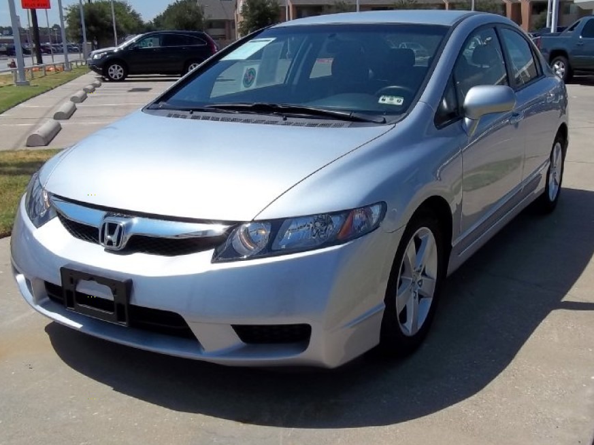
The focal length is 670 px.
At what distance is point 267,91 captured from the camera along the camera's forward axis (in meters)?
3.97

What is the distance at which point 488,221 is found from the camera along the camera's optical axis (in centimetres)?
406

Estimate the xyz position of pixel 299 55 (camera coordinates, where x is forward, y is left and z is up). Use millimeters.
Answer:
(4215, -13, 1050)

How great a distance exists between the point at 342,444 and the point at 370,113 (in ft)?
5.48

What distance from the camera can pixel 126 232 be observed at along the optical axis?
273cm

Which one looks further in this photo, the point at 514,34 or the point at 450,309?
the point at 514,34

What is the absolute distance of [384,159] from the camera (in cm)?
300

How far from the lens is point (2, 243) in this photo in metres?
4.95

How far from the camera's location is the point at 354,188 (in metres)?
2.78

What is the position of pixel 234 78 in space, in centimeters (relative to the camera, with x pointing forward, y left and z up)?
(429, 40, 92)

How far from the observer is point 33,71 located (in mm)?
27800

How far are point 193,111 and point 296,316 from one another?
5.60 feet

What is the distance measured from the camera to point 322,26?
4283 millimetres

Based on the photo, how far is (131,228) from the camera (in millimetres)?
2730

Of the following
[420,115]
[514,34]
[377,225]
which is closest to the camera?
[377,225]

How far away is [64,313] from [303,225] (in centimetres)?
119

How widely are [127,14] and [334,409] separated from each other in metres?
80.1

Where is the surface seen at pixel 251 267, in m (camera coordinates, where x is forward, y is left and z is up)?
(2.56, 0.17, -0.17)

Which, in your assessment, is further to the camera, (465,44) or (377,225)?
(465,44)

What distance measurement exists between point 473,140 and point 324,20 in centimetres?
140

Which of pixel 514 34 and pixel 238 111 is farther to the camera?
pixel 514 34

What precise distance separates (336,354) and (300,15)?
239 feet

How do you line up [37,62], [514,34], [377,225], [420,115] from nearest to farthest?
[377,225] < [420,115] < [514,34] < [37,62]
